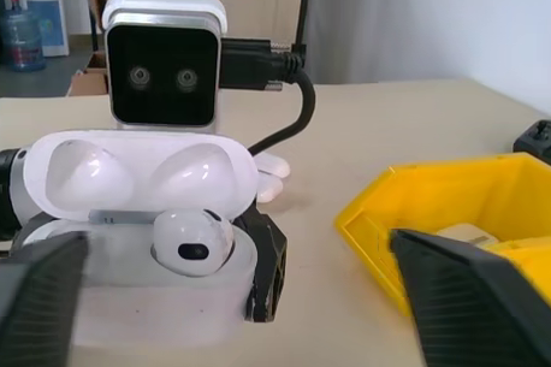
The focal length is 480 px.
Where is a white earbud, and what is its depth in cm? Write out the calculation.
Location: (191, 238)
Opposite edges: (154, 243), (232, 243)
Apparent size = 232 - 154 = 78 px
Physical size ≈ 2.2 cm
Distance from the camera = focal length × physical size / apparent size = 480 × 2.2 / 78 = 13.5 cm
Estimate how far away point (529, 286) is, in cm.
7.0
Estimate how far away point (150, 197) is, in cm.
14.6
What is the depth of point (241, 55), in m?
0.20
